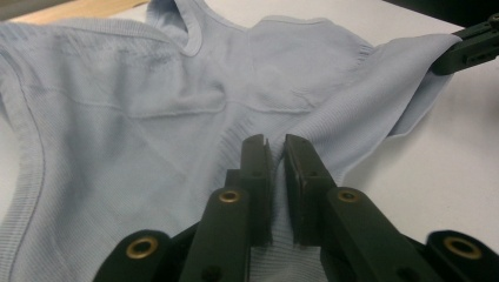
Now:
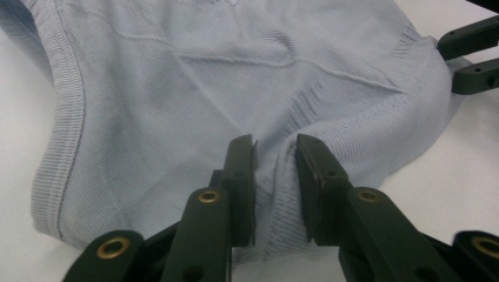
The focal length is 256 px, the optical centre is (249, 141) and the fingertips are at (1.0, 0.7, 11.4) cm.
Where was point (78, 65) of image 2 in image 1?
[39, 137]
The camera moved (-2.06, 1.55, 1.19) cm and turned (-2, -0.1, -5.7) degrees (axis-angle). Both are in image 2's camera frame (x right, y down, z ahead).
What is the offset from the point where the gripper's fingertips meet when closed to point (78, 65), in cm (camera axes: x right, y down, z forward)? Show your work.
Same point in image 1: (39, 137)
Lens distortion: small
Without the rotation = (39, 137) rotated by (2, 0.1, 5.7) degrees = (41, 107)
Parallax in y = 107 - 65 = 42 px
Pixels from centre = 107 - 141 = -34 px
Depth = (focal length * move down - pixels from centre * move ahead) / parallax = (256 * 1.55 - (-34) * 1.19) / 42 = (396.8 - (-40.46)) / 42 = 437.26 / 42 = 10.4 cm
Right of the camera = (x - centre x) * depth / focal length = (78 - 249) * 10.4 / 256 = -6.9 cm
Down from the camera = (y - centre y) * depth / focal length = (65 - 141) * 10.4 / 256 = -3.1 cm
From the fingertips = (right, down, depth) - fingertips = (-6.9, -3.1, 10.4) - (1.0, 0.7, 11.4) = (-7.9, -3.8, -1.0) cm
Between the fingers? no
